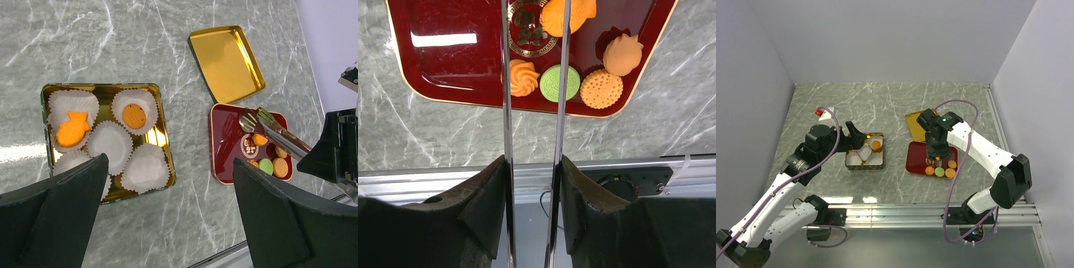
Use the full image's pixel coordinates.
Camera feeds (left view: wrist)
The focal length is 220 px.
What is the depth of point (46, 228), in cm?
8.1
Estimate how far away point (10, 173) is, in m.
0.289
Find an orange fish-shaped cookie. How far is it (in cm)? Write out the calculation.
Pixel: (73, 129)
Opposite edges: (62, 146), (85, 112)
Size in the image = √((85 − 62)² + (146 − 112)²) = 41 px
True size ≈ 6.1 cm
Distance from the camera = focal length × true size ÷ size in the image = 220 × 6.1 ÷ 41 = 32.7 cm
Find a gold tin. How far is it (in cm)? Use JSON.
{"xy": [100, 87], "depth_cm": 33.1}
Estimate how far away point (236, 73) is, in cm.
52.7
